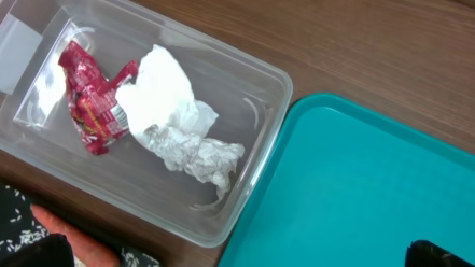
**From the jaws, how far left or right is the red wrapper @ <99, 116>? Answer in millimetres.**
165 millimetres left

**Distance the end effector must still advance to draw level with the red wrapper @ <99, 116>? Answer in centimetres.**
30.3 centimetres

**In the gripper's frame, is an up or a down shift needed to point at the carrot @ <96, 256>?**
down

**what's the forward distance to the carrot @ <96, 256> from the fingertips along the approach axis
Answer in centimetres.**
22.0 centimetres

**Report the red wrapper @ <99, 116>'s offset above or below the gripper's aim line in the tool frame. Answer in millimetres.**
93 millimetres down

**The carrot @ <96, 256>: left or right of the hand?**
left

